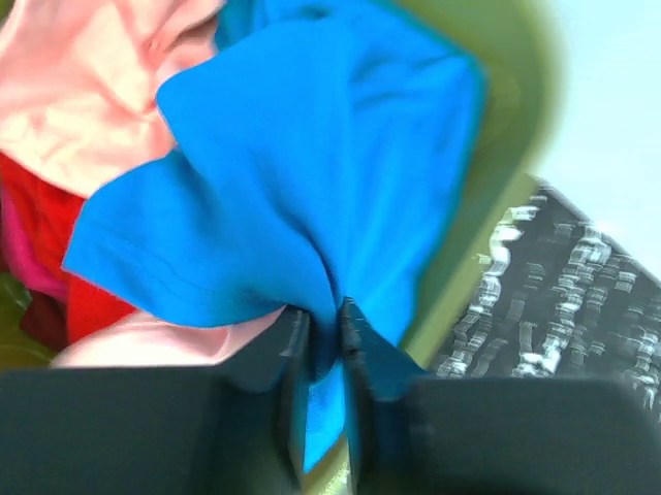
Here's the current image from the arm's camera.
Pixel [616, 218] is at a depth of 480 mm.
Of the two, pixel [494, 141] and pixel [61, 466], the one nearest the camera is pixel [61, 466].
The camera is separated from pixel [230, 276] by 159 mm.
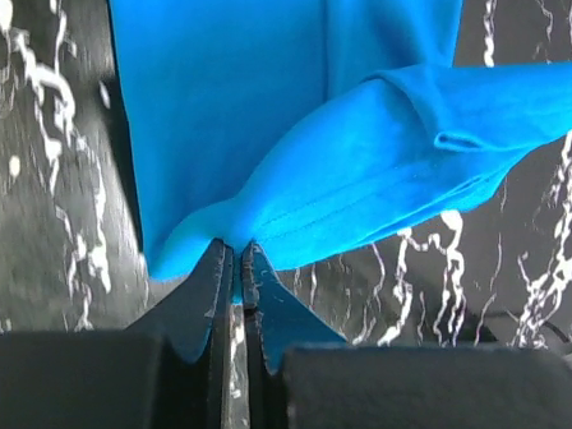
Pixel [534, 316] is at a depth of 498 mm.
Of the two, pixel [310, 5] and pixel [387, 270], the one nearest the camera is pixel [310, 5].
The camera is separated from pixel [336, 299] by 379 mm.
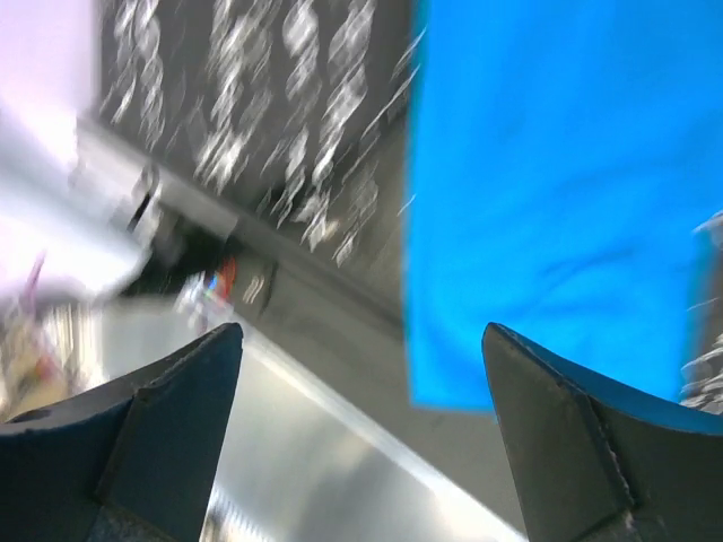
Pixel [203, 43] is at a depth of 455 mm.
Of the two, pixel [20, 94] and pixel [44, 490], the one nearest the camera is pixel [44, 490].
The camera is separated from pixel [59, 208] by 300 mm.
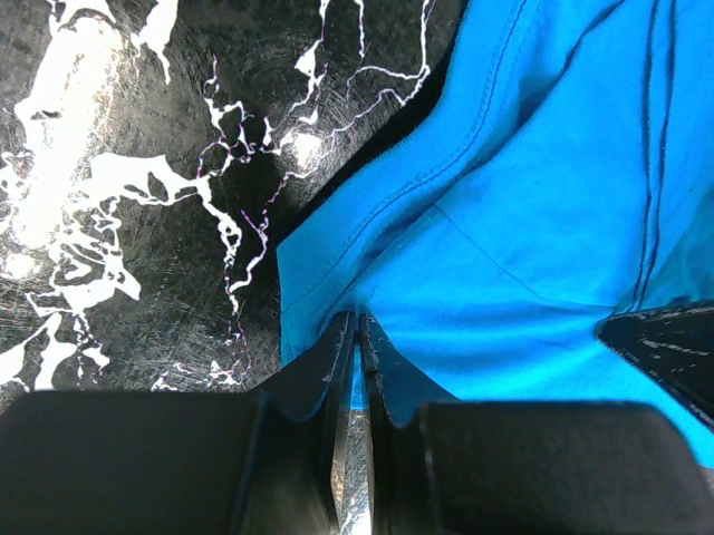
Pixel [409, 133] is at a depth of 132 mm.
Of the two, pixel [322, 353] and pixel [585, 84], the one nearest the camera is pixel [322, 353].
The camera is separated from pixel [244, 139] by 119 mm.
